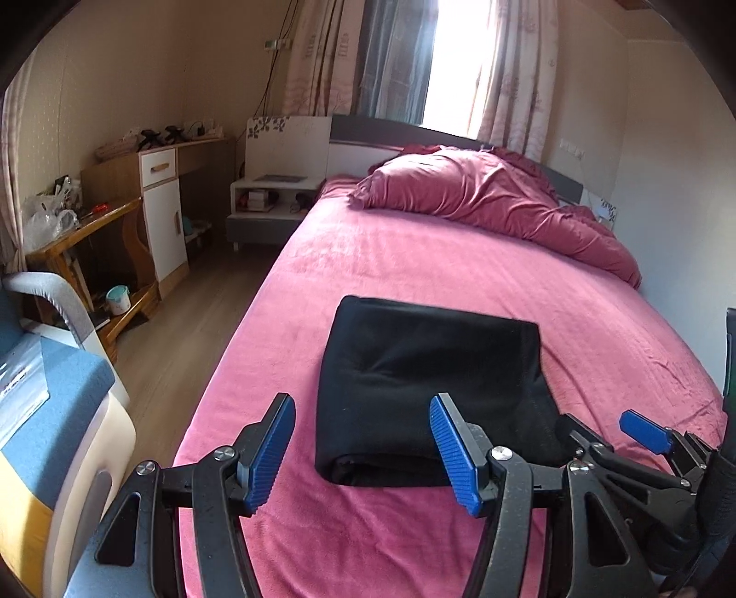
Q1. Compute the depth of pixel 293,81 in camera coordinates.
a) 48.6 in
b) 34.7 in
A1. a

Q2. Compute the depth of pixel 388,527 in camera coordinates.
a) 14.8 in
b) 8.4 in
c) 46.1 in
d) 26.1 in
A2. b

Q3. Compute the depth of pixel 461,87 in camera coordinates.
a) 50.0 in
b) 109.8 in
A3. a

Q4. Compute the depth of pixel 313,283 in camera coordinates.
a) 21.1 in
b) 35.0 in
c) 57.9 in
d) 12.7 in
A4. a

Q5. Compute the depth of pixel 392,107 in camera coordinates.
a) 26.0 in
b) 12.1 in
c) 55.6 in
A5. c

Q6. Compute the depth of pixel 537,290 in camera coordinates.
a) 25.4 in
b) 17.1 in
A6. a

